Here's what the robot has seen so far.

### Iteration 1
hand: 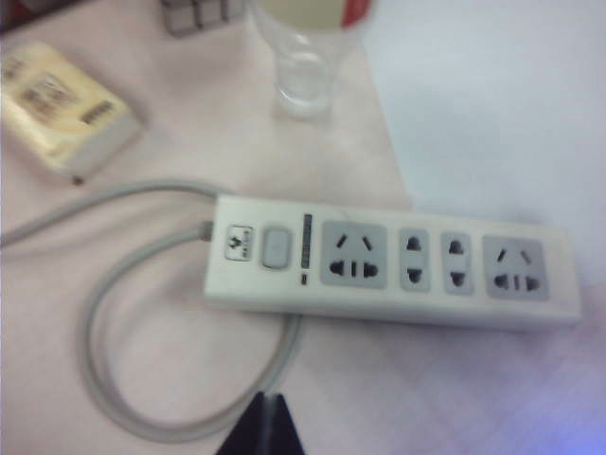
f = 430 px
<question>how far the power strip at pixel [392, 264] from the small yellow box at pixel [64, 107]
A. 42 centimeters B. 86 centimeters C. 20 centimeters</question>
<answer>C.</answer>

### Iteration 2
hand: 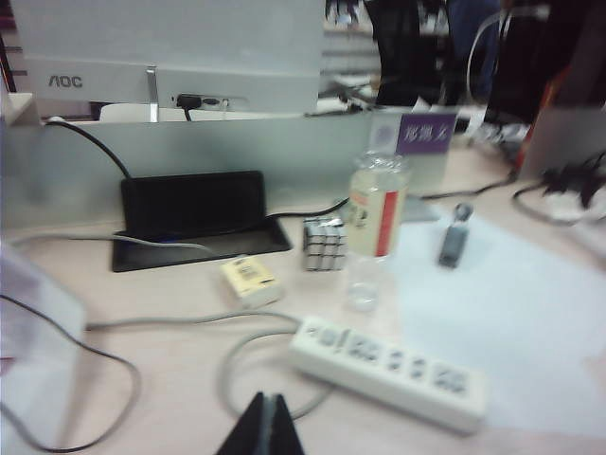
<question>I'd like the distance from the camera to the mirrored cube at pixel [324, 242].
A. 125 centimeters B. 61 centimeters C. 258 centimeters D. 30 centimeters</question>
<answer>B.</answer>
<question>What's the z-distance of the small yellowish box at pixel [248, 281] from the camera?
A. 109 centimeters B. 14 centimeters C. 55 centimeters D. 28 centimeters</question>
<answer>C.</answer>
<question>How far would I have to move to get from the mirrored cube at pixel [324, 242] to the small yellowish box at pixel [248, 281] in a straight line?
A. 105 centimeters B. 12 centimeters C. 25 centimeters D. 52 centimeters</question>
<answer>B.</answer>
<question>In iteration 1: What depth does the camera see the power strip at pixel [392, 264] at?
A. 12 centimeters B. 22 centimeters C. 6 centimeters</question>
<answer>B.</answer>
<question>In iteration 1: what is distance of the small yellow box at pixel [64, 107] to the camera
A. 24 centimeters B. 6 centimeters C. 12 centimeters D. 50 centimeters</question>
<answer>A.</answer>
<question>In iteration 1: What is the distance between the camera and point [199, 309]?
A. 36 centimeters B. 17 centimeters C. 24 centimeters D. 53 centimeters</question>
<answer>C.</answer>
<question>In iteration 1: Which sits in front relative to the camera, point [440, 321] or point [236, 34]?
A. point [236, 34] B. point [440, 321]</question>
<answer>B.</answer>
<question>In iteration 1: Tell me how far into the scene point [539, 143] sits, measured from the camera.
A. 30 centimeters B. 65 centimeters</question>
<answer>A.</answer>
